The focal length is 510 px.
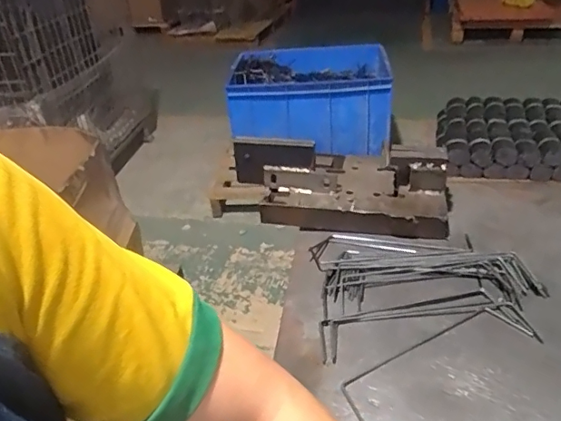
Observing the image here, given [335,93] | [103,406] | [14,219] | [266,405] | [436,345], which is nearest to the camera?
[14,219]

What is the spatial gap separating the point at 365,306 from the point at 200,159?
217.8 centimetres

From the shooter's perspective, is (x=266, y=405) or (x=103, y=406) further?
(x=266, y=405)

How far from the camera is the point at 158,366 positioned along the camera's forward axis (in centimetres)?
25.7

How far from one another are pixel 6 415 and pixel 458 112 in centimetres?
241.1

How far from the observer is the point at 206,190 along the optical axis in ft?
7.843

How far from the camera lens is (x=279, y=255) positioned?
1931 mm

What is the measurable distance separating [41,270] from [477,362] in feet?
1.426

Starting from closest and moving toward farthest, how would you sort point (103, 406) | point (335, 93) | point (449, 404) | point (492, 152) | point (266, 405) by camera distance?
1. point (103, 406)
2. point (266, 405)
3. point (449, 404)
4. point (492, 152)
5. point (335, 93)

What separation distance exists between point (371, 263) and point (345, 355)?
0.503ft

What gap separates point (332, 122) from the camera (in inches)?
87.33

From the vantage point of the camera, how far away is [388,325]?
0.570m

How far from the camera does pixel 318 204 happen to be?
740 mm

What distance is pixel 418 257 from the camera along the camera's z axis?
66.0 centimetres

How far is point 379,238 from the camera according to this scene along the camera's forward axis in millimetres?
711

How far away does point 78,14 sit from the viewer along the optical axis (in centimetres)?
240.7

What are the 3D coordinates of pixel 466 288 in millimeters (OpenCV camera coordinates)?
(220, 92, 605)

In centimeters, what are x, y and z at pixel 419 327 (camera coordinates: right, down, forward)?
(15.4, 13.0, 56.4)

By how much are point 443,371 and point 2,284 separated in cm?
42.2

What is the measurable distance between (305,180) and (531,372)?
1.279 ft

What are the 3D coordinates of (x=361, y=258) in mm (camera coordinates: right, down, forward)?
(106, 62, 664)

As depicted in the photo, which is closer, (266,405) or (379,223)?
(266,405)

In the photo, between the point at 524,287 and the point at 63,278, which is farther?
the point at 524,287
